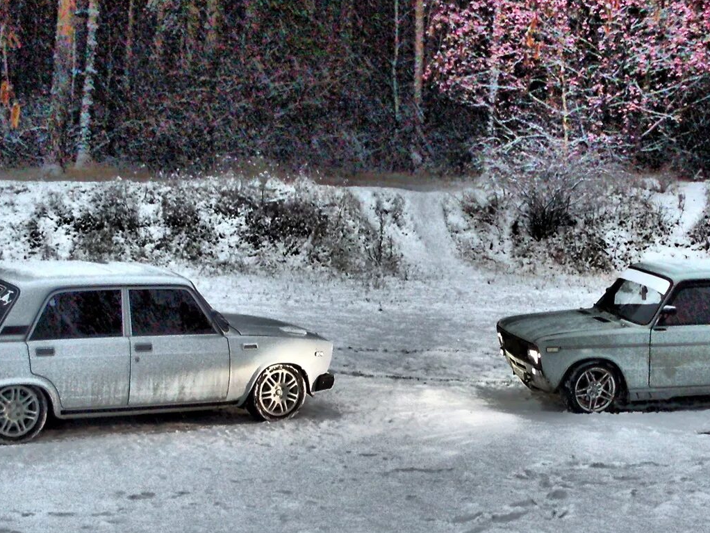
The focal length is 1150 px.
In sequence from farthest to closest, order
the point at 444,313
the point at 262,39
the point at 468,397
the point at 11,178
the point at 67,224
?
the point at 262,39
the point at 11,178
the point at 67,224
the point at 444,313
the point at 468,397

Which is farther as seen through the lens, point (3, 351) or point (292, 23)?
point (292, 23)

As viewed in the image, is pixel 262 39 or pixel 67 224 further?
pixel 262 39

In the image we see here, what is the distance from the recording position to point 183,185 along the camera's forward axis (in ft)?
80.8

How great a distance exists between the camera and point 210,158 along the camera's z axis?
29.7m

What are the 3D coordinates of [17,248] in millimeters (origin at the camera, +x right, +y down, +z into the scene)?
(-6388, -314, 22585)

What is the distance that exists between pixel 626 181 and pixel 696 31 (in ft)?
18.1

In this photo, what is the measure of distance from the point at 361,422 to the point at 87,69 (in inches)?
837

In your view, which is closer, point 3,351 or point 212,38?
point 3,351

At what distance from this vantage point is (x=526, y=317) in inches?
487

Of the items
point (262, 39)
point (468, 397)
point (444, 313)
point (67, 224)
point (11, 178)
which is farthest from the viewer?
point (262, 39)

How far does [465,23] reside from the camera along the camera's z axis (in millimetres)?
29533

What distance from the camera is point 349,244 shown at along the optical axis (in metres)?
23.8

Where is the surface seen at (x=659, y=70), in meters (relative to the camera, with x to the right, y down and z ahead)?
(8.05, -5.18, 30.19)

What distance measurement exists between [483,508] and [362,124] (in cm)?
2899

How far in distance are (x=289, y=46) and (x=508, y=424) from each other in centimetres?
2567

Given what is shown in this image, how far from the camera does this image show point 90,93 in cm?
3055

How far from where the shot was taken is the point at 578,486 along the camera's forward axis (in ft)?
29.0

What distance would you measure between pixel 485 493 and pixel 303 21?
2928cm

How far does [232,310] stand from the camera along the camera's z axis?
18738 millimetres

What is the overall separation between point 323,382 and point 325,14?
29977 mm

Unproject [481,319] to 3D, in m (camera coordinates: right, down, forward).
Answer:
(2.07, 0.86, 18.61)

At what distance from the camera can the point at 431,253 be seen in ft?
81.4
